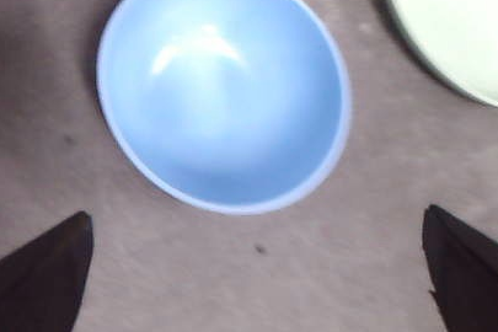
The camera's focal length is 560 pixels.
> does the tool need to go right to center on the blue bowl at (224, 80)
no
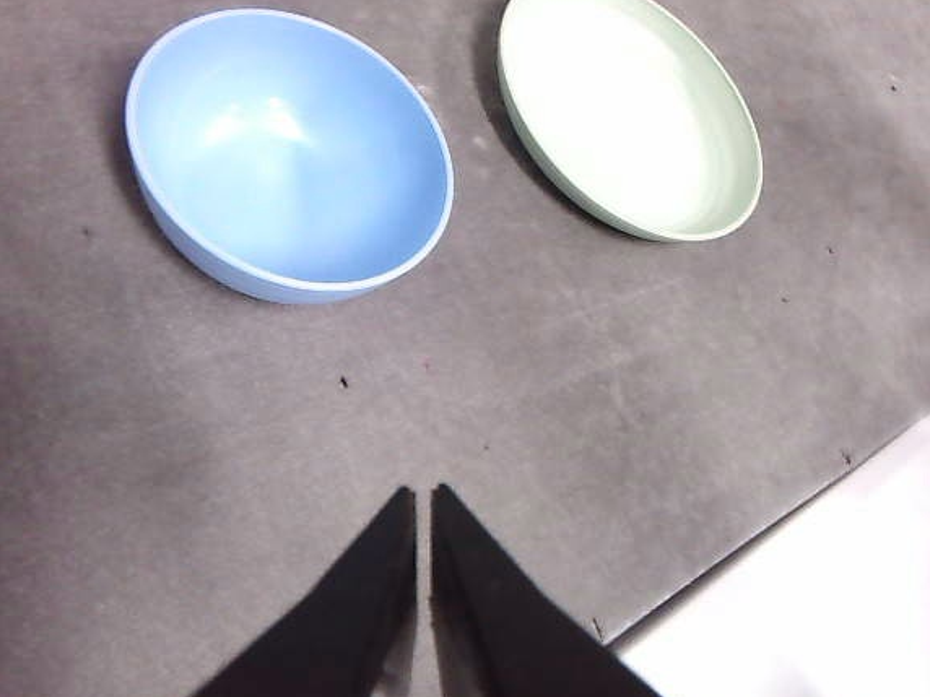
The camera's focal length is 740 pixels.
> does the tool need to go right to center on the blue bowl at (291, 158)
no
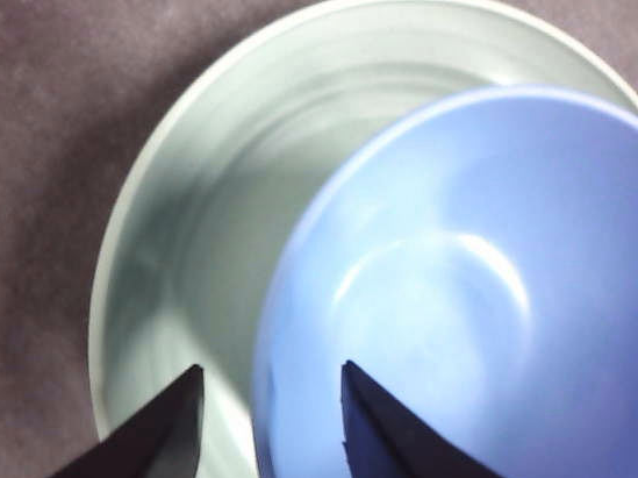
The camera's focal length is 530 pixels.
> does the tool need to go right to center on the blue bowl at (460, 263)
yes
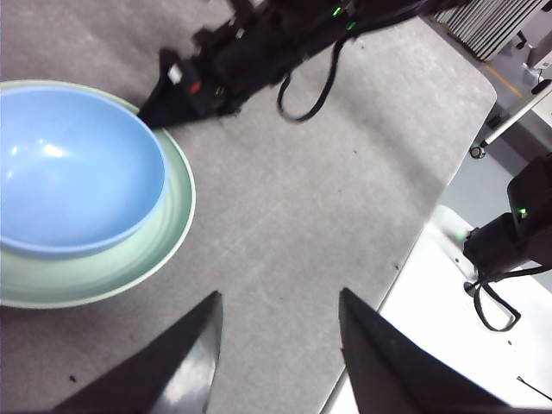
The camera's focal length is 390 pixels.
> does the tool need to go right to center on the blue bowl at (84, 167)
no
